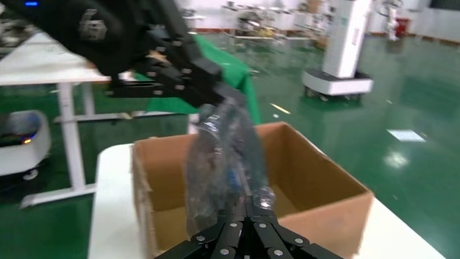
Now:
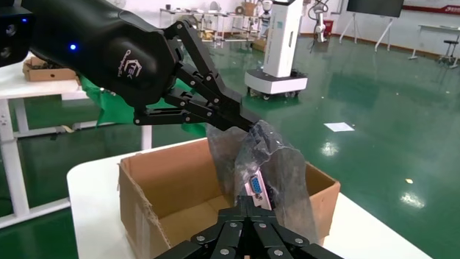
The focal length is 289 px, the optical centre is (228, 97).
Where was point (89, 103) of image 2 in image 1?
hidden
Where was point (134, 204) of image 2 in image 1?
[138, 188]
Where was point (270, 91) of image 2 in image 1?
[328, 92]
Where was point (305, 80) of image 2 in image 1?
[370, 82]
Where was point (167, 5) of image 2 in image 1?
[230, 2]
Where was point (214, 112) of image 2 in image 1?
[186, 85]
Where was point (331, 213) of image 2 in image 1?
[360, 229]
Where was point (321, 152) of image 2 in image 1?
[380, 161]
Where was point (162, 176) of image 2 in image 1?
[177, 163]
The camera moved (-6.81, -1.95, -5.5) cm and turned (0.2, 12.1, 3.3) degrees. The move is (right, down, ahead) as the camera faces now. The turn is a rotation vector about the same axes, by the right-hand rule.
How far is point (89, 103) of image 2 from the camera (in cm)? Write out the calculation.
In image 1: hidden, so can't triangulate
Estimated depth: about 285.6 cm
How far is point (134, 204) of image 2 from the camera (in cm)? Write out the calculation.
In image 1: (138, 188)
Lens distortion: small
Without the rotation = (138, 188) rotated by (-0.2, -12.1, -3.3) degrees = (71, 205)
Disparity in x = 71 - 134 = -63 px
Pixels from centre = 71 - 228 = -157 px
Depth = (focal length * move right - pixels from centre * move ahead) / disparity = (289 * (-6.81) - (-157) * (-5.5)) / (-63) = (-1968.09 - 863.5) / (-63) = -2831.59 / (-63) = 44.9 cm
